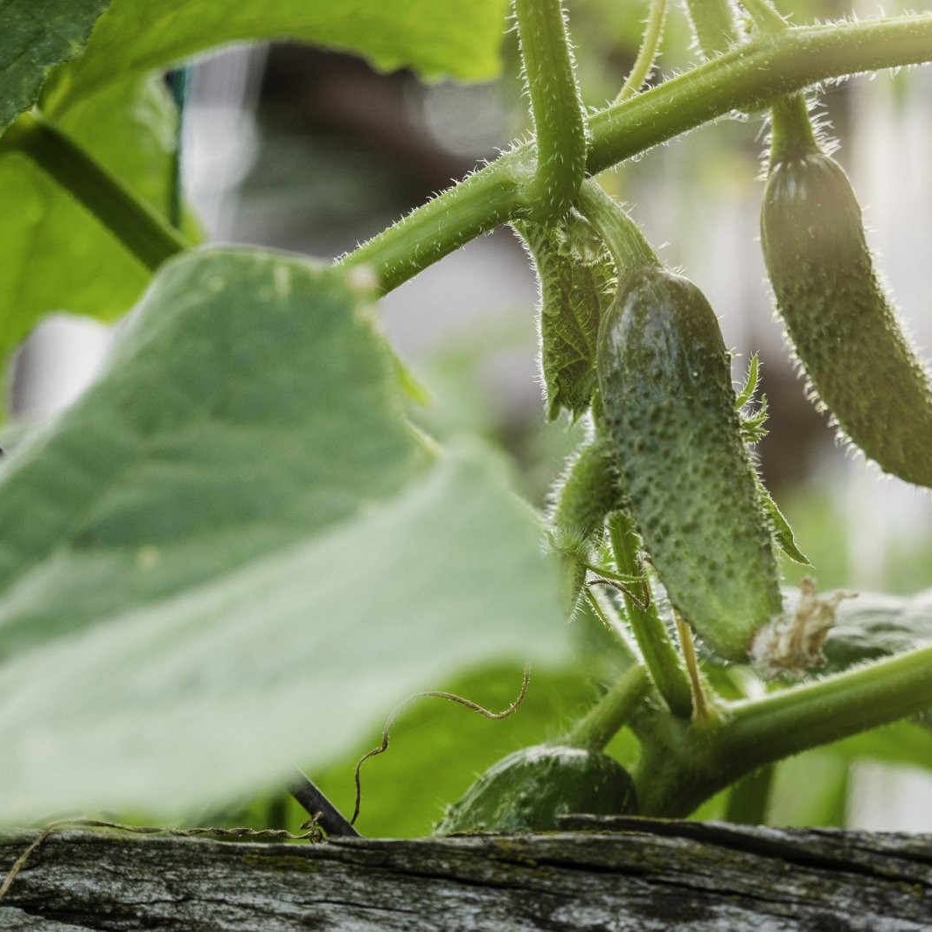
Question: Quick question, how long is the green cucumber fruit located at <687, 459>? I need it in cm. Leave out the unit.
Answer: 5.4

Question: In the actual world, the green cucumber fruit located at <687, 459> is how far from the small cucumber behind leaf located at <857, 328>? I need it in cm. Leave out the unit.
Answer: 4.5

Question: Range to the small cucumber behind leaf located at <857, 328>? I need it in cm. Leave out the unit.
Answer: 29.7

